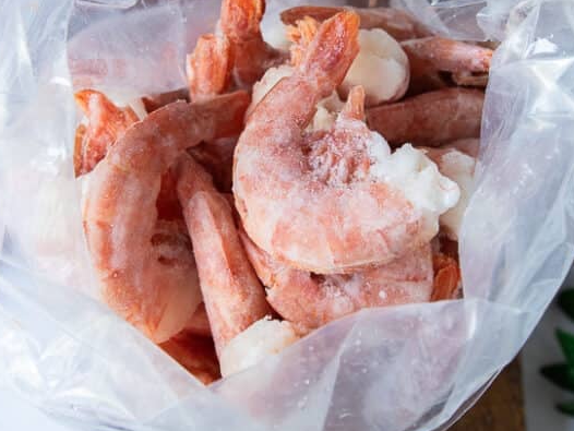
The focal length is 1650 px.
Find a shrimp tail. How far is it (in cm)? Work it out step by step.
Location: (218, 254)
Endpoints: (186, 154), (242, 331)
Span in pixels = √((242 - 186)² + (331 - 154)²) = 186 px
True span ≈ 6.9 cm
Depth = focal length × true span / span in pixels = 1650 × 6.9 / 186 = 61.2 cm
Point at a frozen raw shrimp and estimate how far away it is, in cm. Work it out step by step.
Location: (332, 172)
Endpoints: (284, 79), (378, 264)
Span in pixels = √((378 - 284)² + (264 - 79)²) = 208 px
True span ≈ 7.4 cm
Depth = focal length × true span / span in pixels = 1650 × 7.4 / 208 = 58.7 cm
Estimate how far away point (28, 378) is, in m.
0.589
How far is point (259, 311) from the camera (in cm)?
60.8
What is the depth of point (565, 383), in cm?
75.3
